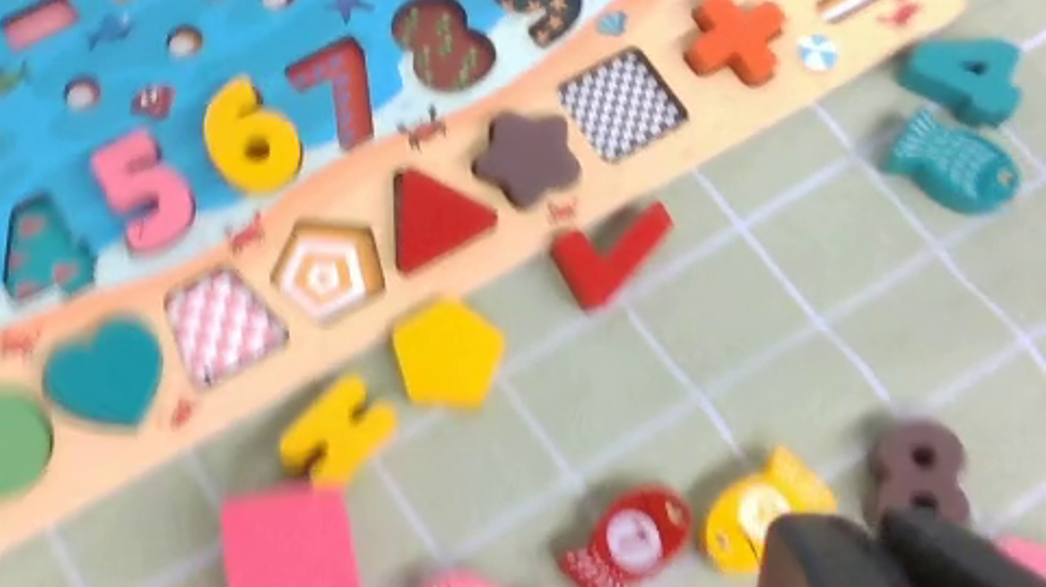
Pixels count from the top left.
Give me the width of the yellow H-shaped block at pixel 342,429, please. 1.2 in
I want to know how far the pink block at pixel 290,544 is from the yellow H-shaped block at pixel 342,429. 1.7 in
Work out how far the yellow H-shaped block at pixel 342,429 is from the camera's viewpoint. 15.7 in
